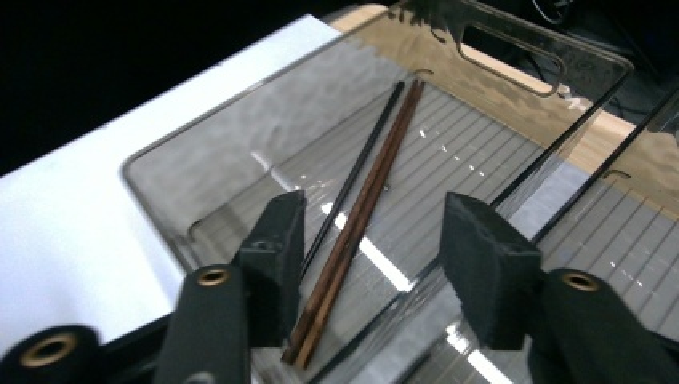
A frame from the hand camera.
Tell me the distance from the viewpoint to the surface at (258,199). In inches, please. roughly 10.2 in
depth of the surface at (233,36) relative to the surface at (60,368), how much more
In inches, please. roughly 16.4 in
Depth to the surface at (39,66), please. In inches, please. roughly 13.3 in
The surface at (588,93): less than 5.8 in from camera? no
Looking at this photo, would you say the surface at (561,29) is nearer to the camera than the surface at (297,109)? no
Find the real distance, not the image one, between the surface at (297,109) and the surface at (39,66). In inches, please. roughly 11.1 in
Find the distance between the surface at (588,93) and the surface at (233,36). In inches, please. roughly 16.3 in
